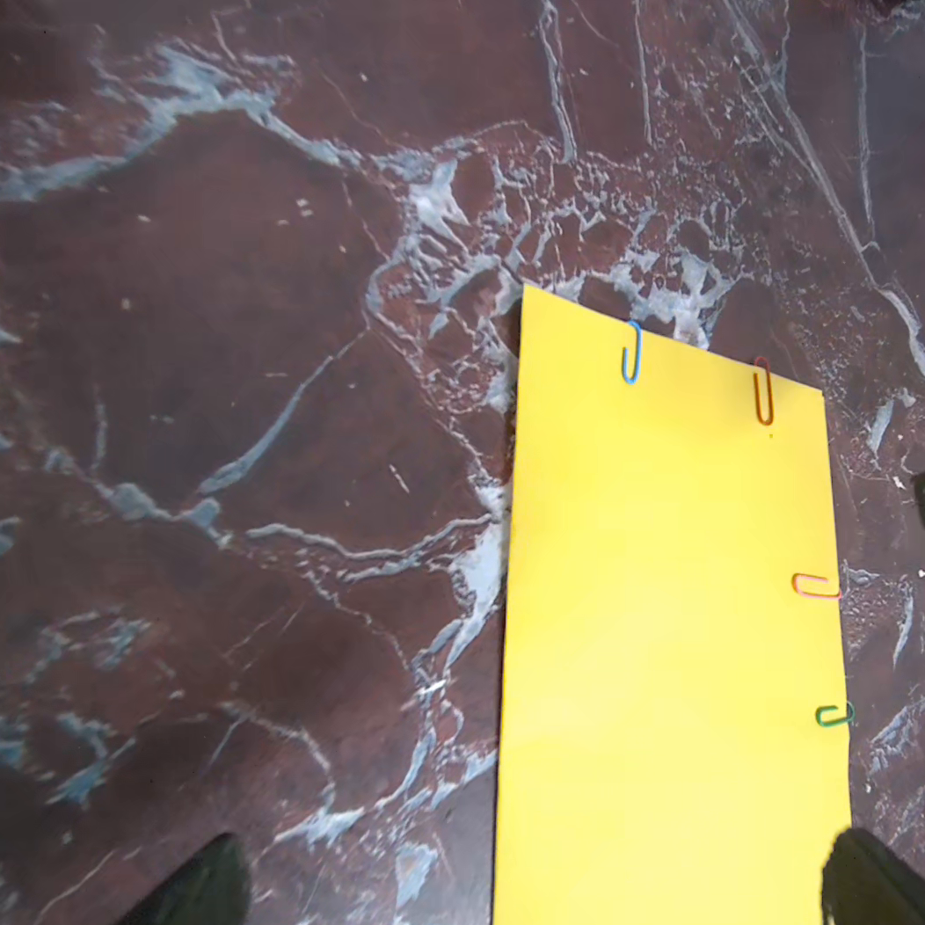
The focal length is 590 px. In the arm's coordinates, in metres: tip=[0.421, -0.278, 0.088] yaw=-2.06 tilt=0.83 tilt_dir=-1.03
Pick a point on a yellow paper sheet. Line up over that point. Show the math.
Yellow paper sheet: at (673, 769)
Spot straight below the gripper: (412, 779)
Offset right in the picture: about 0.086 m
Offset up in the picture: about -0.005 m
Picture right, in the arm's axes = (cos(yaw), sin(yaw)) = (cos(-2.06), sin(-2.06)) = (-0.470, -0.883)
Picture up, in the arm's axes = (-sin(yaw), cos(yaw)) = (0.883, -0.470)
Move = offset right * picture right + offset up * picture up = 0.086 * (-0.470, -0.883) + (-0.005) * (0.883, -0.470) = (-0.045, -0.074) m
Goal = tip + move = (0.421, -0.278) + (-0.045, -0.074) = (0.376, -0.352) m
Length of the move = sqrt((-0.045)^2 + (-0.074)^2) = 0.087 m
Lined up to begin with (within 0.02 m)? 0.087 >= 0.02, so no
